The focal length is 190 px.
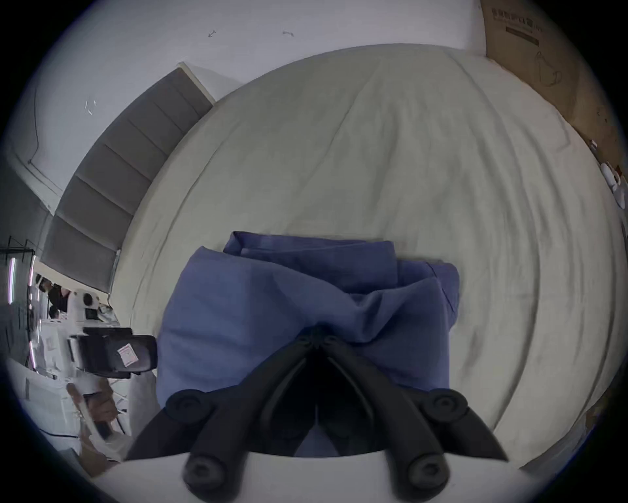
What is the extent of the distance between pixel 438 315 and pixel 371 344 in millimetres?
42

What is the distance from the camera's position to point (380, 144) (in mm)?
164

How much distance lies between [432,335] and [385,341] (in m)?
0.027

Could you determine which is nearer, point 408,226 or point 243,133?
point 408,226

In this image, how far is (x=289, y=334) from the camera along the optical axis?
0.113 meters

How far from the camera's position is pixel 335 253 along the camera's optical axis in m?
0.127

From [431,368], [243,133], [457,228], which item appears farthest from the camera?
[243,133]

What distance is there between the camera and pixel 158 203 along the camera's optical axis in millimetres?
362

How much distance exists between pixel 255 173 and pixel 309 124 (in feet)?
0.344

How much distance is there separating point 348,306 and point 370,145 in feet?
0.531

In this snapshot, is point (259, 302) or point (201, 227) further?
point (201, 227)

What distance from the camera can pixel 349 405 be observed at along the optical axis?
2.42 inches

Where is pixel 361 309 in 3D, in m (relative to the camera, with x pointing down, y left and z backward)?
(0.032, -0.027, -0.099)

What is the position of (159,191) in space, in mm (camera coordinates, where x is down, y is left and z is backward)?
(-180, 460, -407)

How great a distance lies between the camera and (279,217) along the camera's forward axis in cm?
17.2

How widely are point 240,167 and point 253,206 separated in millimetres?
96

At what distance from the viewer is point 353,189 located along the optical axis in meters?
0.154

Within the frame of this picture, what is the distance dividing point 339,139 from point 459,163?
132 millimetres

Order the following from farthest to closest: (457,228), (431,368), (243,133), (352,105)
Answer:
(243,133)
(352,105)
(457,228)
(431,368)

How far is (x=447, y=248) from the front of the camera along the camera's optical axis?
0.109 meters

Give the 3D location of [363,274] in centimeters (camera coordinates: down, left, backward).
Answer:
(1.4, -3.2, -11.6)

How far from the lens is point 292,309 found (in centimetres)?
11.4

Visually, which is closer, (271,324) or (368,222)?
(271,324)
